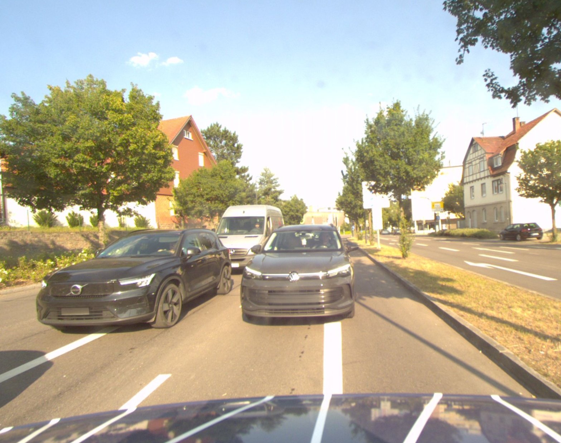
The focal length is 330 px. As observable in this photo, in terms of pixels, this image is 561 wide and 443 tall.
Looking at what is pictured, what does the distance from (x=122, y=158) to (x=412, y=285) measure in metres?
16.4

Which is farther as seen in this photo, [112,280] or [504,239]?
[504,239]

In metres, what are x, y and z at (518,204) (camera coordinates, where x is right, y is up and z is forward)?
(23.74, 1.77, 29.17)

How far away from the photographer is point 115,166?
16.8 metres

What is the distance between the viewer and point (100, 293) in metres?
4.85

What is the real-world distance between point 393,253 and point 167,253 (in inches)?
508

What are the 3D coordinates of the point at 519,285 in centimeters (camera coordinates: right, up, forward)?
(610, -163, 741)

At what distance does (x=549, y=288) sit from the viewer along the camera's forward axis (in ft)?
22.9

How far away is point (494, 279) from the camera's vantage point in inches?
335

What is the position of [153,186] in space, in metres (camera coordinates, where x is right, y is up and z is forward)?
(-6.22, 1.73, 17.81)

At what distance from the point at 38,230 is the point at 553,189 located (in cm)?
3391

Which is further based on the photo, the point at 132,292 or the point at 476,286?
the point at 476,286

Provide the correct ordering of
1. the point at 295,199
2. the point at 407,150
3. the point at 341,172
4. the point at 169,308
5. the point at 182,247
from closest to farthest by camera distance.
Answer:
the point at 169,308 → the point at 182,247 → the point at 407,150 → the point at 341,172 → the point at 295,199

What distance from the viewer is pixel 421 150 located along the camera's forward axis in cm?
1096

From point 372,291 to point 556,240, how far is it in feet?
65.8

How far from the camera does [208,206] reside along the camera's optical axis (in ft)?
82.7

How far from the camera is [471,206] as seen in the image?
126 feet

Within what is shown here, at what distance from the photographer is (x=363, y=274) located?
11.0 meters

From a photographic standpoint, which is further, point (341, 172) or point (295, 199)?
point (295, 199)

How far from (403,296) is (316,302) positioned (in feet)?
12.1

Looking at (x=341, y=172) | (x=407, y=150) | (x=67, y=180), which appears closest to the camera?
(x=407, y=150)

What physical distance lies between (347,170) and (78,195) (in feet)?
51.1

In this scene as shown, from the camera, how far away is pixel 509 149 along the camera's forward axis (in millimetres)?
30901
